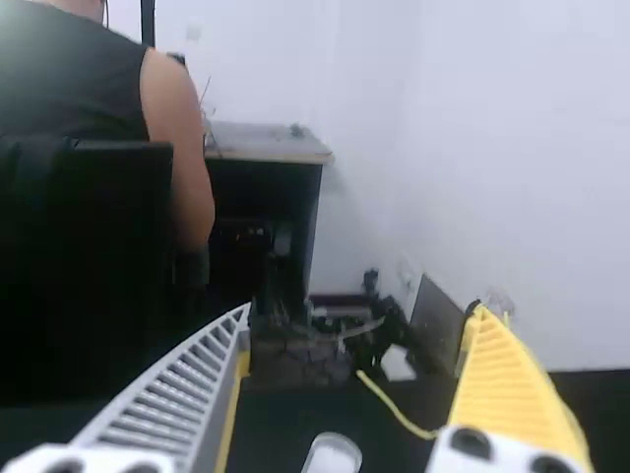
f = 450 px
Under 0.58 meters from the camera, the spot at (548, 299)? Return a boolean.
false
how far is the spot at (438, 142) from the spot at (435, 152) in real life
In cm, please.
3.1
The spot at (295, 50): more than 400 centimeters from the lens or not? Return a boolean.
false
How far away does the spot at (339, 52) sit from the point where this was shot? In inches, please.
67.8
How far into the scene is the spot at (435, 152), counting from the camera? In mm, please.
1316
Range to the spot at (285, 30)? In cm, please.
187.7
